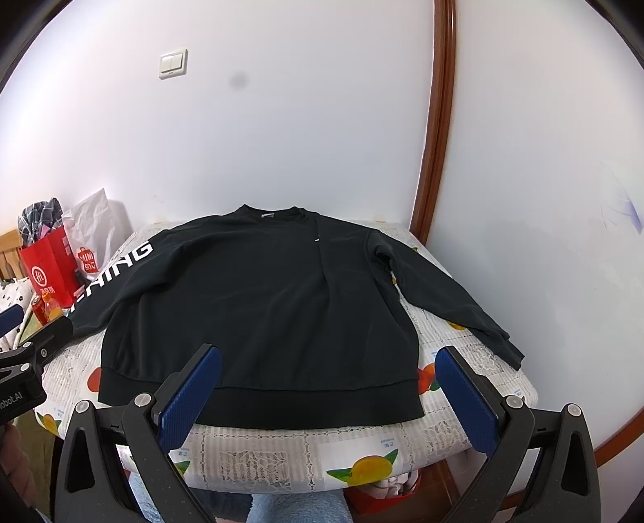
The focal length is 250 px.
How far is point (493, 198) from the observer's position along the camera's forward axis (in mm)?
479

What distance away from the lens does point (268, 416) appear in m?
0.248

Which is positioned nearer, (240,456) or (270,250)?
(240,456)

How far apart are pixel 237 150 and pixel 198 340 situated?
0.525 m

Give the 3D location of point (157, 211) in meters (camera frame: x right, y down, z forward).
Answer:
(-0.529, -0.167, 0.672)

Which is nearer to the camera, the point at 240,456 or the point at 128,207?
the point at 240,456

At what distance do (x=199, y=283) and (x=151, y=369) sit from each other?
206 mm

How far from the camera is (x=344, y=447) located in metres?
0.223

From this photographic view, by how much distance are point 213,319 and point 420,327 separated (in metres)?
0.343

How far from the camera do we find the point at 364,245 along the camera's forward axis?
1.944 ft

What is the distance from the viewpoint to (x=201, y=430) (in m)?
0.221

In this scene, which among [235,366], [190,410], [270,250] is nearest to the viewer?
[190,410]

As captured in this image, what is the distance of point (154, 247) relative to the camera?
0.531 metres

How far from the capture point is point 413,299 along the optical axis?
0.455 metres

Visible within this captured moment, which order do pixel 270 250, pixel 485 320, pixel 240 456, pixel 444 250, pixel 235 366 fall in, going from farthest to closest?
pixel 444 250, pixel 270 250, pixel 485 320, pixel 235 366, pixel 240 456

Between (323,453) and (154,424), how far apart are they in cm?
23.3

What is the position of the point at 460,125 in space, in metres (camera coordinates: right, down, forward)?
(0.379, -0.381, 0.546)

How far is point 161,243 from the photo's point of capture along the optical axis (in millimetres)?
540

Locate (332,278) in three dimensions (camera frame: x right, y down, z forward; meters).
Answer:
(0.019, 0.032, 0.472)

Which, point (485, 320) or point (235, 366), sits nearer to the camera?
point (235, 366)

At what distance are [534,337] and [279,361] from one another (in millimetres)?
491

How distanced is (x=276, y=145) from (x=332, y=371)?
0.589m

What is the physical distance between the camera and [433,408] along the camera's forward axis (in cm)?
26.3
